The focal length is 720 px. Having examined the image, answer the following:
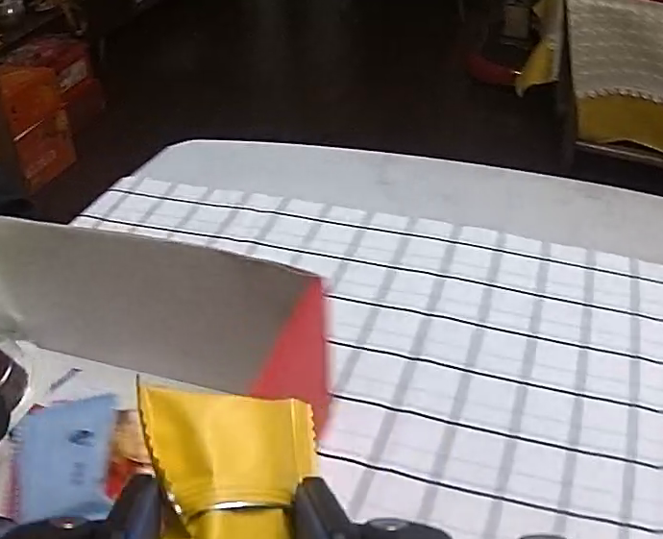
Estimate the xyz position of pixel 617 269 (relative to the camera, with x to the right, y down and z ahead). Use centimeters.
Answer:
(23.1, -0.3, 54.6)

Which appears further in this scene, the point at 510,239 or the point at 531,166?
the point at 531,166

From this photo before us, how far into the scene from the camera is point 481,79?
266.4 cm

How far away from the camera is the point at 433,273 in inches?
21.46

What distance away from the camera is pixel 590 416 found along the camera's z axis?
16.70 inches

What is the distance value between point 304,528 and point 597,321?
0.434m

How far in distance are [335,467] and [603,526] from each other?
6.24 inches

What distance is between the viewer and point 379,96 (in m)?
2.592

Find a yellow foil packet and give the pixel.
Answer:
(233, 458)

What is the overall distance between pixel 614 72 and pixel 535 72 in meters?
0.261

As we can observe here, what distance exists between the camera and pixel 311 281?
36.6 cm

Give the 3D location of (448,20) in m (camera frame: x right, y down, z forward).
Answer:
(0.597, -1.222, 3.355)

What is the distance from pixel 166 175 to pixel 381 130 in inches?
69.12

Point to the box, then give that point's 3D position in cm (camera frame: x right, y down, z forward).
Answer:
[129, 305], at (-12.4, 2.1, 42.8)

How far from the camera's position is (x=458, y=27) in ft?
10.647

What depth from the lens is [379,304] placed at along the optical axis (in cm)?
51.6

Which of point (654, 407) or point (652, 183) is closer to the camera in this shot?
point (654, 407)

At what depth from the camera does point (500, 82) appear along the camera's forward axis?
2604 millimetres

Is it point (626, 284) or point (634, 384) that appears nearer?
point (634, 384)
